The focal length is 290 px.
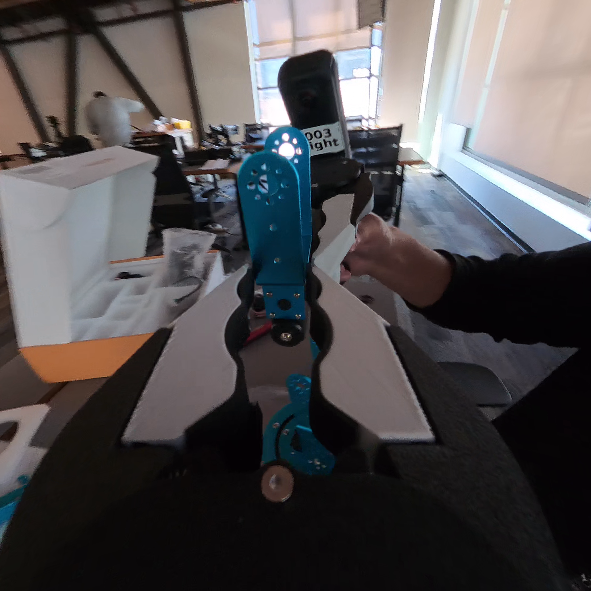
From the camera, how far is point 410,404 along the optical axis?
7.1 centimetres

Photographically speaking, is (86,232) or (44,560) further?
(86,232)

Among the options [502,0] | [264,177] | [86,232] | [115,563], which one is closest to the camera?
[115,563]

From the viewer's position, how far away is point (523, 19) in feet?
8.94

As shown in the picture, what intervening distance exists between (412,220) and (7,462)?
3437 mm

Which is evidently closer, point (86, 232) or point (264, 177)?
point (264, 177)

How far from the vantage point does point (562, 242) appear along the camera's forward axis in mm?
2051

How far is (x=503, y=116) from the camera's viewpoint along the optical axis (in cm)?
301.0

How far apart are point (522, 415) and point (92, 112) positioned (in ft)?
12.97

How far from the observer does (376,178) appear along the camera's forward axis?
2.18 metres

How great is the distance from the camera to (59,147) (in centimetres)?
327.4

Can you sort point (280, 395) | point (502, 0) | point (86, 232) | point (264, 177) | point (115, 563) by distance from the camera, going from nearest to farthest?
point (115, 563) < point (264, 177) < point (280, 395) < point (86, 232) < point (502, 0)

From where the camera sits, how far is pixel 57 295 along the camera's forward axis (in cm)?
41.0

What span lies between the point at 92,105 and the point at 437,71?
205.02 inches

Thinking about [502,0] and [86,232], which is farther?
[502,0]

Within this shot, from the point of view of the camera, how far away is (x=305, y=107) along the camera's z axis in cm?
23.2

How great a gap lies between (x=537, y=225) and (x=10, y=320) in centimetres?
397.4

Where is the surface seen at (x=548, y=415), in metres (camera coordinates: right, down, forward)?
(0.280, 0.134, 0.340)

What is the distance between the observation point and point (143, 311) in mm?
561

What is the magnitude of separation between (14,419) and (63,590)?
578mm

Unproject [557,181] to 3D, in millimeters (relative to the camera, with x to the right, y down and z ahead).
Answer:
(1878, -819, 2202)

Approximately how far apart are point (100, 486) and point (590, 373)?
0.42m

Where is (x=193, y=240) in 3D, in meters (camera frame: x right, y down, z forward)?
(-0.250, -0.132, 0.696)
